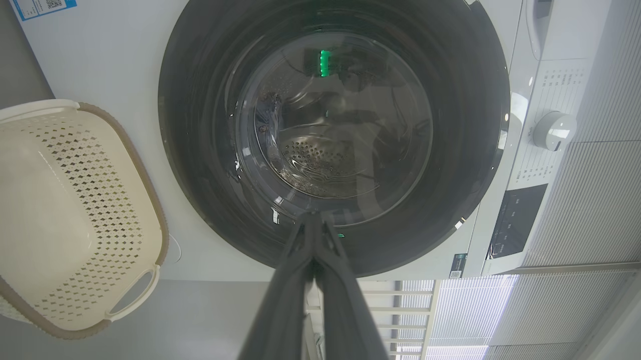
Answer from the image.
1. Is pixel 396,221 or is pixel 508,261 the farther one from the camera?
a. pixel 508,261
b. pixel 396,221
a
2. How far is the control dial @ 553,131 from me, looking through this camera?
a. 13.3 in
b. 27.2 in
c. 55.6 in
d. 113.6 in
a
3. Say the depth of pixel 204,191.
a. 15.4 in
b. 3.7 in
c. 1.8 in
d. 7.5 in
a
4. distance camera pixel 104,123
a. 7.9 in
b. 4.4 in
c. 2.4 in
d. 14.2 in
d
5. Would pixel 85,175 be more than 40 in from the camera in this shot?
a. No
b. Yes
a
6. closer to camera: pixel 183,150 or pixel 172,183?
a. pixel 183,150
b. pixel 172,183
a
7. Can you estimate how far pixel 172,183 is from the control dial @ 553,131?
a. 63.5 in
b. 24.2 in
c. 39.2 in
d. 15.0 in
b
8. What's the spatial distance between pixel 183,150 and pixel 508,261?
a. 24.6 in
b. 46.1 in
a
